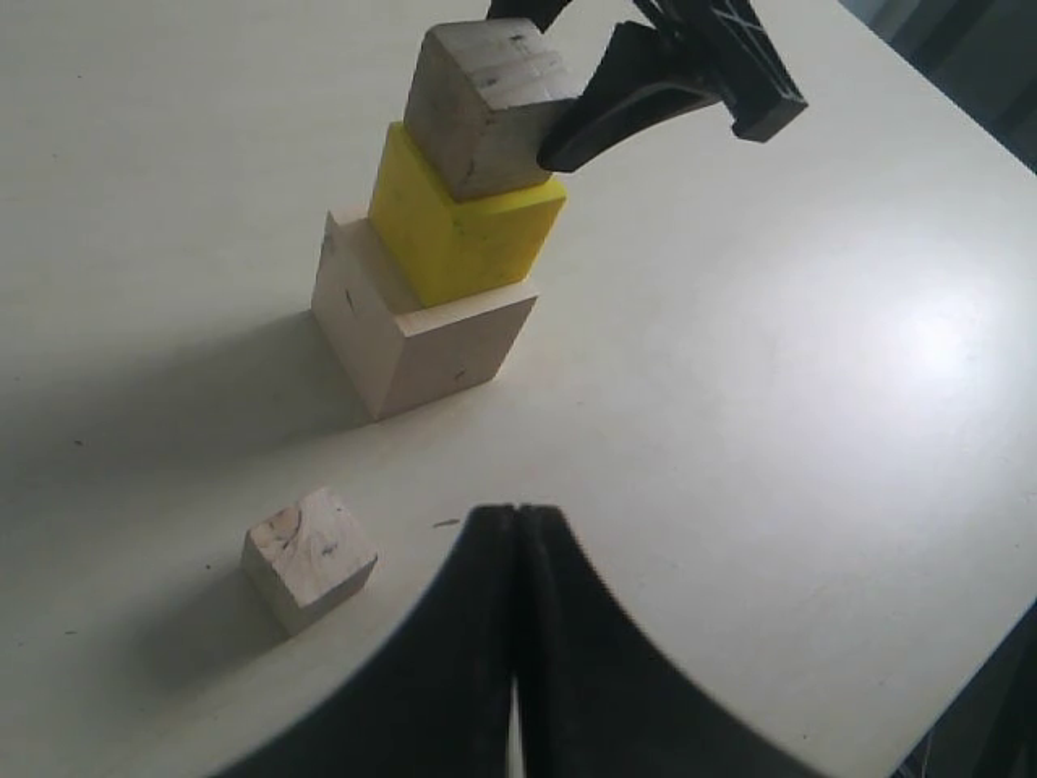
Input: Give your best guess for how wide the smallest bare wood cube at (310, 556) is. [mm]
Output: 50 mm
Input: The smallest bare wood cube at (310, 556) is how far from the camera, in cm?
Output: 32.8 cm
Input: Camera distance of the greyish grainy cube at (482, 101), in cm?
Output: 29.3 cm
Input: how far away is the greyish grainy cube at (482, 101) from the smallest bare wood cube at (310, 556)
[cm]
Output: 19.3 cm
